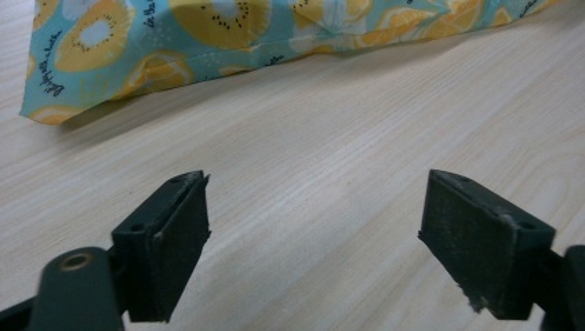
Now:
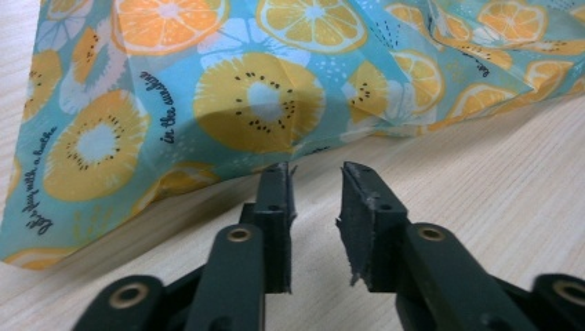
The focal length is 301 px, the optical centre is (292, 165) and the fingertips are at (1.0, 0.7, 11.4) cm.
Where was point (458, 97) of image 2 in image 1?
[384, 12]
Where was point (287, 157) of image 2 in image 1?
[247, 59]
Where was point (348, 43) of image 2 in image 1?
out of view
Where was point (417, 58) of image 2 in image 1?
out of view
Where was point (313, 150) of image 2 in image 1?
[270, 59]
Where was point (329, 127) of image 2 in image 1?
[278, 30]
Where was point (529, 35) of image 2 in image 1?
out of view
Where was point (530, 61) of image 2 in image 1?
out of view
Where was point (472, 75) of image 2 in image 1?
out of view
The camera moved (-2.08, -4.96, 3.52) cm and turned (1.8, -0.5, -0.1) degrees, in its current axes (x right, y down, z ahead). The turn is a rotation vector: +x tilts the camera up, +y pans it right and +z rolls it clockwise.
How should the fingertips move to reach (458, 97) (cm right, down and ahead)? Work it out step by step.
Match in image 1: (384, 12)
Lens distortion: small
Without the rotation = (384, 12) rotated by (-1.8, 0.5, 0.1) degrees = (386, 23)
Parallax in y = 23 - 97 = -74 px
Pixels from centre = 23 - 165 = -142 px
Depth = (focal length * move down - pixels from centre * move ahead) / parallax = (301 * (-4.96) - (-142) * 3.52) / (-74) = (-1492.96 - (-499.84)) / (-74) = -993.12 / (-74) = 13.4 cm
Right of the camera = (x - centre x) * depth / focal length = (458 - 292) * 13.4 / 301 = 7.4 cm
Down from the camera = (y - centre y) * depth / focal length = (97 - 165) * 13.4 / 301 = -3.0 cm
From the fingertips = (right, down, depth) - fingertips = (7.4, -3.0, 13.4) - (1.0, 0.7, 11.4) = (6.4, -3.7, 2.0) cm
If I closed now, would that point be between the fingertips? no
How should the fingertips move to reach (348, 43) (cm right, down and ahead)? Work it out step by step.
Match in image 1: out of view, so can't triangulate
Depth by eye: about 12.0 cm
Right of the camera = (x - centre x) * depth / focal length = (348 - 292) * 12.0 / 301 = 2.2 cm
Down from the camera = (y - centre y) * depth / focal length = (43 - 165) * 12.0 / 301 = -4.9 cm
From the fingertips = (right, down, depth) - fingertips = (2.2, -4.9, 12.0) - (1.0, 0.7, 11.4) = (1.2, -5.6, 0.6) cm
If I closed now, would that point be between the fingertips? no
